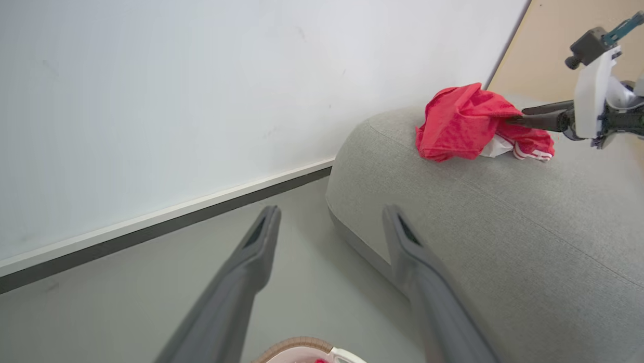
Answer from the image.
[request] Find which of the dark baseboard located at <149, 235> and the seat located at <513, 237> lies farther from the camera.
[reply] the dark baseboard
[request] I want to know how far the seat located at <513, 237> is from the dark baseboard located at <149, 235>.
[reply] about 68.6 cm
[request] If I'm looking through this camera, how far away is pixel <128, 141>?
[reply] about 44.5 cm
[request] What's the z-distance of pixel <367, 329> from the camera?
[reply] about 49.6 cm
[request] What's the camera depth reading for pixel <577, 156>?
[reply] about 43.3 cm
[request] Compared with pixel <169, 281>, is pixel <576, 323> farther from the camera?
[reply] no
